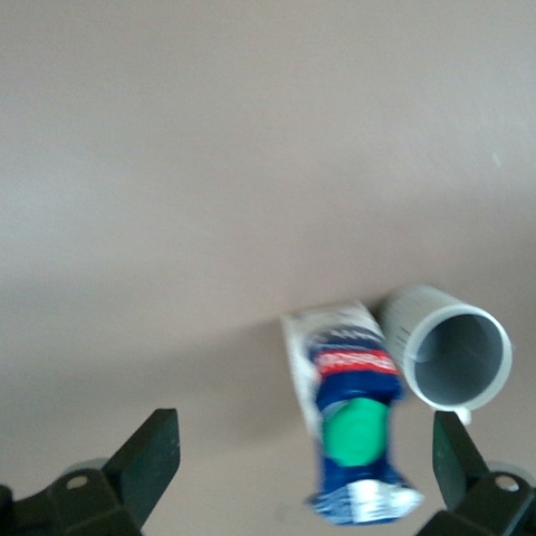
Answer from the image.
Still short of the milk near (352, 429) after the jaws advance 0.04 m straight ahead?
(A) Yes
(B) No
(A)
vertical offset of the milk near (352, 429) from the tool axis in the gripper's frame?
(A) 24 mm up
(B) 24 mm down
(B)
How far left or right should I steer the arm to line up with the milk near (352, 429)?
20 mm to the right
